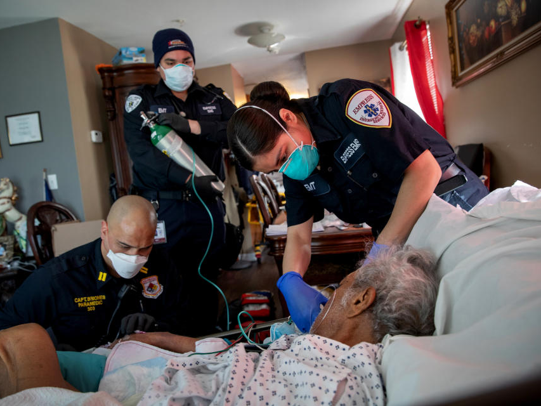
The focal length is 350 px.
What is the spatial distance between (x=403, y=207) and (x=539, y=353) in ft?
2.16

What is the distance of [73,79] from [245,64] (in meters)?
3.02

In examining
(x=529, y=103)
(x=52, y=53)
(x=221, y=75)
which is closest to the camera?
(x=529, y=103)

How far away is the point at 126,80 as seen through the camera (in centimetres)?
333

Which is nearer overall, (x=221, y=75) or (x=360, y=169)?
(x=360, y=169)

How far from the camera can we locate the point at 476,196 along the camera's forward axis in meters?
1.27

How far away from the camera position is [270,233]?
1.96 meters

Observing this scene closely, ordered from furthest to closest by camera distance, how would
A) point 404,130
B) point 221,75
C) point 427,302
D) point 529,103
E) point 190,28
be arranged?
point 221,75, point 190,28, point 529,103, point 404,130, point 427,302

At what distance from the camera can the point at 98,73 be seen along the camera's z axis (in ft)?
11.5

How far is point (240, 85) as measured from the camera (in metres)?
6.20

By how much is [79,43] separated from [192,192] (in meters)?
2.41

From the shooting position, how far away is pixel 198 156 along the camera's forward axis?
2153 millimetres

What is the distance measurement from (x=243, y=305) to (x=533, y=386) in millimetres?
2150

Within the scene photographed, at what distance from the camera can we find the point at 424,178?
1070 mm

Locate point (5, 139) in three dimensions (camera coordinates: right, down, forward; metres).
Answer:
(-2.39, -0.58, 3.10)

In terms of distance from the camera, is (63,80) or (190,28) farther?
(190,28)

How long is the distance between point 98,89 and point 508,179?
375cm

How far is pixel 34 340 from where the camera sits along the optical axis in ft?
2.85

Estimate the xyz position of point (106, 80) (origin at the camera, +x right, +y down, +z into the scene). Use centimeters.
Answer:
(-158, -117, 334)

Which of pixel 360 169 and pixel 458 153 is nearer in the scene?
pixel 360 169

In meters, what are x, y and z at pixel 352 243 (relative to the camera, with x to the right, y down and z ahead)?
(0.43, 0.21, 1.89)

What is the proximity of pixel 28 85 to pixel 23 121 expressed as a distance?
1.07 ft

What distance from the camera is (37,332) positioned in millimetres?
896
